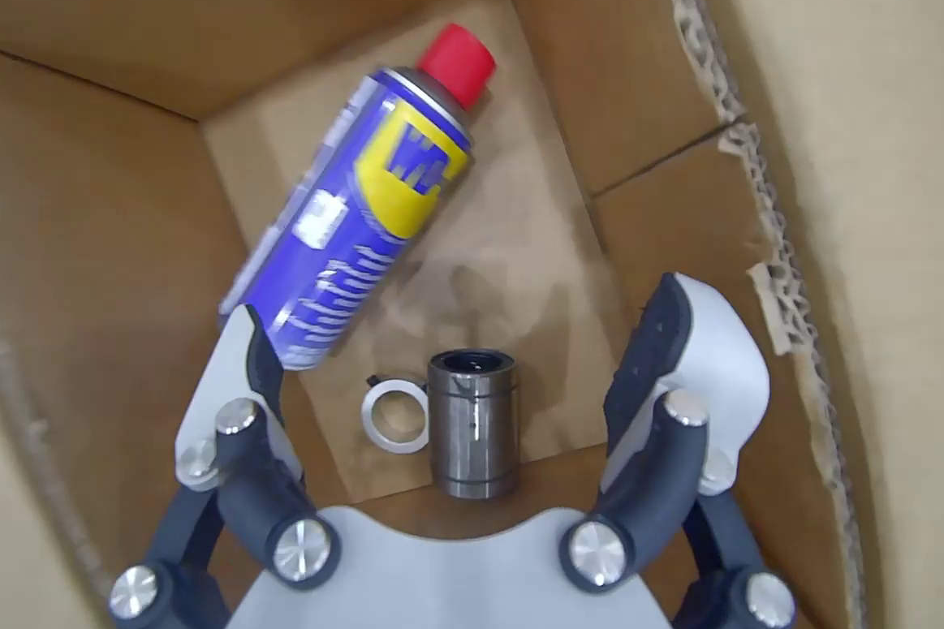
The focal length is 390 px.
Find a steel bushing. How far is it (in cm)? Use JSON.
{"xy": [472, 424], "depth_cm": 19.8}
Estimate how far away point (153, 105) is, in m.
0.223
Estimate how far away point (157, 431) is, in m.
0.167
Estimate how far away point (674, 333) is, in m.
0.085
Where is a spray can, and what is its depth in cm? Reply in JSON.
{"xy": [368, 196], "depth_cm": 18.2}
